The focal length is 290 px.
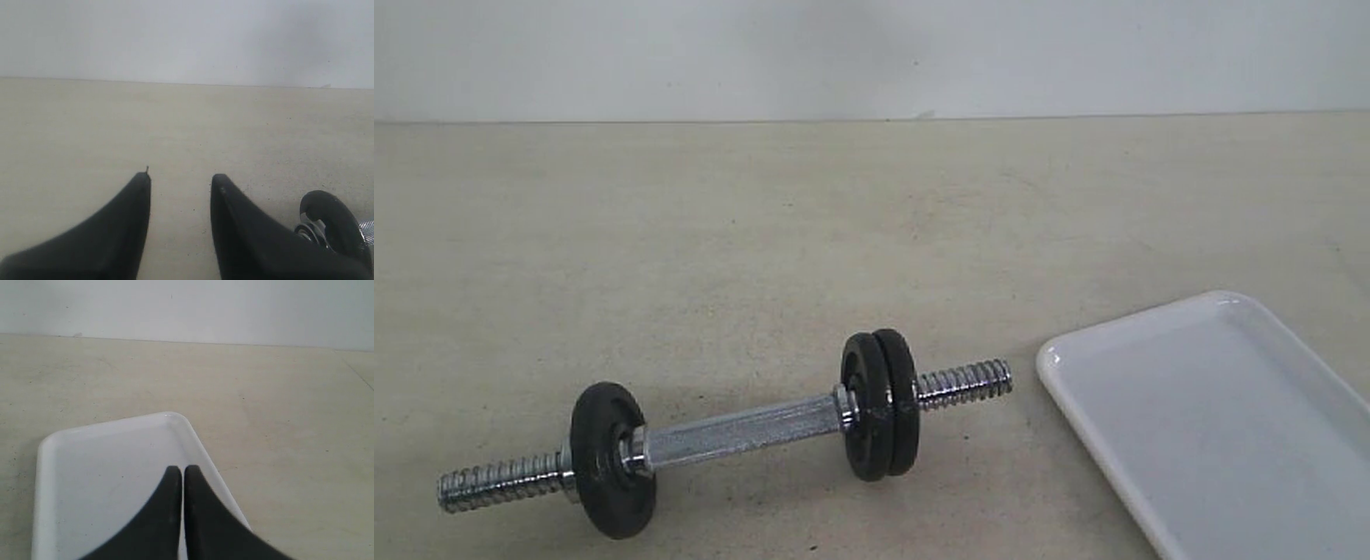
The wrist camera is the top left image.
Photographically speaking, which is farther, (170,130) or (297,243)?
(170,130)

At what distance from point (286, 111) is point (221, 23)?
0.221 metres

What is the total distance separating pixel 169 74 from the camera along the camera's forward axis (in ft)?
2.111

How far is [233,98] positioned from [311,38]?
0.205m

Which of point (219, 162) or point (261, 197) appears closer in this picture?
point (261, 197)

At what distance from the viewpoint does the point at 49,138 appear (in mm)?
462

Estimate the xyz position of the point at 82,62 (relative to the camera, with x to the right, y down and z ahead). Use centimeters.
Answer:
(-22.1, -14.0, 62.1)

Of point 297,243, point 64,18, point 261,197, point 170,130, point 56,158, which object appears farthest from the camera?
point 64,18

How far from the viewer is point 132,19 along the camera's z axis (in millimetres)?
573

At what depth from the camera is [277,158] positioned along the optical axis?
1.456 feet

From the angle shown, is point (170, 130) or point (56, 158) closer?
point (56, 158)

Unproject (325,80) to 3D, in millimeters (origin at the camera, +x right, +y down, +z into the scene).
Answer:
(323, -107, 672)

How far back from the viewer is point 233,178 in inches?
15.80

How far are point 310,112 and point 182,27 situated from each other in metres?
0.309

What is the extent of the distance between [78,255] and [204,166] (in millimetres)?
363

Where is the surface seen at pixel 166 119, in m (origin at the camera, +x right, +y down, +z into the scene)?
(-0.035, -0.013, 0.525)

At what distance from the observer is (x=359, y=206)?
36.9 cm

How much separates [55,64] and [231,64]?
38.2 centimetres

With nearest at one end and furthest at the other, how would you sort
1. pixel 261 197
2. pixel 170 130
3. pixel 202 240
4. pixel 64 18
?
pixel 202 240
pixel 261 197
pixel 170 130
pixel 64 18

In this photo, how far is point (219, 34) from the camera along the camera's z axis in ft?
1.955

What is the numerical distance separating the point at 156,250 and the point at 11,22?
0.529 meters

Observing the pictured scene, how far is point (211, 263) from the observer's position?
0.292 metres

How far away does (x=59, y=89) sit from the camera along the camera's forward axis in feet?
2.006
